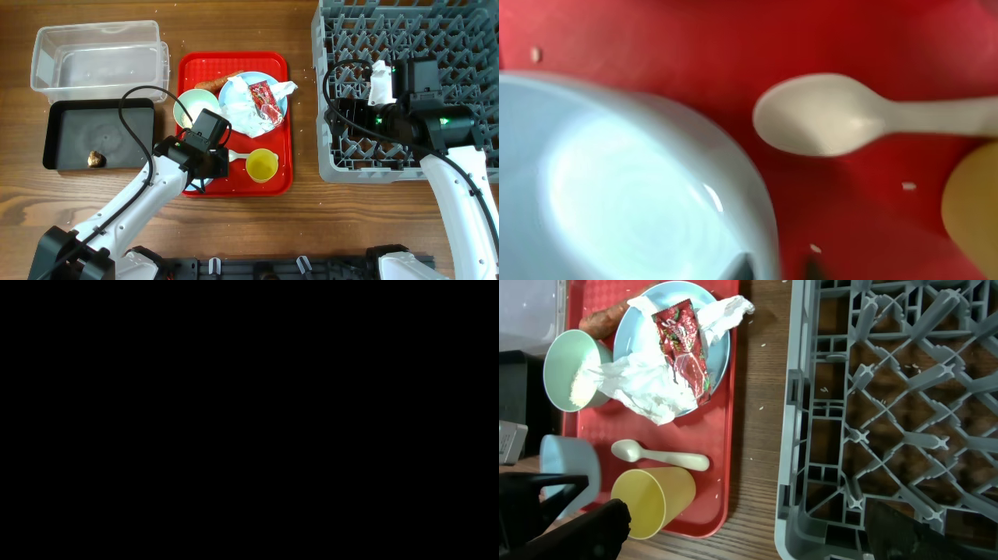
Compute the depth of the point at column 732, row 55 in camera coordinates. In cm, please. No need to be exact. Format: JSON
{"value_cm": 14}

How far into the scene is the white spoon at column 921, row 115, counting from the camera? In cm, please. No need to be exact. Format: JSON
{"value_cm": 14}

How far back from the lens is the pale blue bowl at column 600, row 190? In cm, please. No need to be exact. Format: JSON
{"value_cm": 14}

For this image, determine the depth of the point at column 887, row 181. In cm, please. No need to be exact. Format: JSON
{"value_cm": 15}

